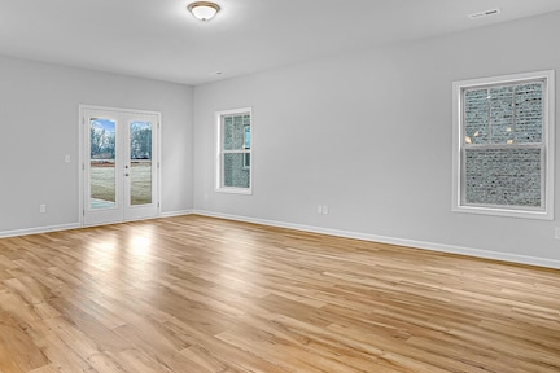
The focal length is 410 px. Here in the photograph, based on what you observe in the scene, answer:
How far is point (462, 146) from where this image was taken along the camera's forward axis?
5.06m

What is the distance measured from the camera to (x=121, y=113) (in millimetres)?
6893

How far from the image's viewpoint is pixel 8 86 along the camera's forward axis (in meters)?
5.44

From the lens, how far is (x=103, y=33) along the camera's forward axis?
4.54 m

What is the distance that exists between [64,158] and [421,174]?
526cm

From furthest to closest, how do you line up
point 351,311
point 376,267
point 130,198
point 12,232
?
point 130,198
point 12,232
point 376,267
point 351,311

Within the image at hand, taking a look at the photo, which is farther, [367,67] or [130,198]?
[130,198]

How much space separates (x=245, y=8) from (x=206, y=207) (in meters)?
4.77

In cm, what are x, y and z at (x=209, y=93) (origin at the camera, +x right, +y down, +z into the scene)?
(-139, -182, 780)

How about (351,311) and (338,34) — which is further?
(338,34)

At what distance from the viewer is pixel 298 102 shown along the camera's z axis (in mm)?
6461

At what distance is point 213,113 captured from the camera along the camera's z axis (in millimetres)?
7763

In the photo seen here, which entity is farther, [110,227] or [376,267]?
[110,227]

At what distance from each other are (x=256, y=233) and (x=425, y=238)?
2.33 metres

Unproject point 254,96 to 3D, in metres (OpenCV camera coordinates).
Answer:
(-0.46, -1.59, 7.06)

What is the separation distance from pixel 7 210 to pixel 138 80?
10.1 feet

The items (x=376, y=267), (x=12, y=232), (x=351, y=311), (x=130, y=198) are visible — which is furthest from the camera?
(x=130, y=198)

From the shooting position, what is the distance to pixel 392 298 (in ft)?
11.5

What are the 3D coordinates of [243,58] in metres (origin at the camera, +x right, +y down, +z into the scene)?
(-0.57, -1.93, 6.02)

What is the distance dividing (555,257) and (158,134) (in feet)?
20.2

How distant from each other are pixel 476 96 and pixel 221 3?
3.18 metres

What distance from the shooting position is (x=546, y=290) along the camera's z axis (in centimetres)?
384

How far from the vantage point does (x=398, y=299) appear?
11.4ft
